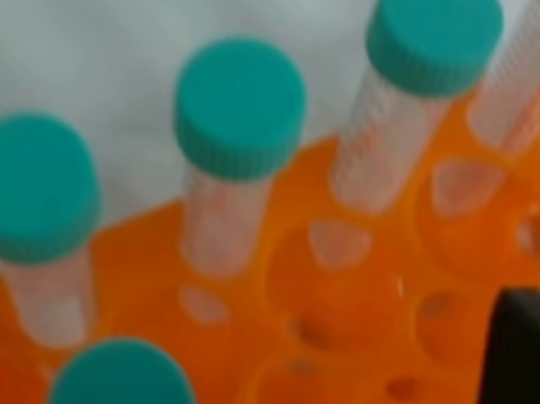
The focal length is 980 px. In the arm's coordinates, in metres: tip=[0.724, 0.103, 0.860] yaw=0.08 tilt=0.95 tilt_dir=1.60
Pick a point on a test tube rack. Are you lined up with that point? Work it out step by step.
Test tube rack: at (434, 294)
Going straight down, the gripper lands: below the image
Offset right in the image ~ 0.056 m
Offset up in the image ~ 0.039 m
Image right, in the arm's axes = (cos(yaw), sin(yaw)) = (cos(0.08), sin(0.08)) = (0.997, 0.080)
Image up, in the arm's axes = (-sin(yaw), cos(yaw)) = (-0.080, 0.997)
Move = offset right * image right + offset up * image up = 0.056 * (0.997, 0.080) + 0.039 * (-0.080, 0.997) = (0.053, 0.043) m
New position = tip + move = (0.724, 0.103) + (0.053, 0.043) = (0.777, 0.146) m
Distance to move = sqrt(0.053**2 + 0.043**2) = 0.068 m
Lined up (within 0.02 m)? 0.068 >= 0.02, so no
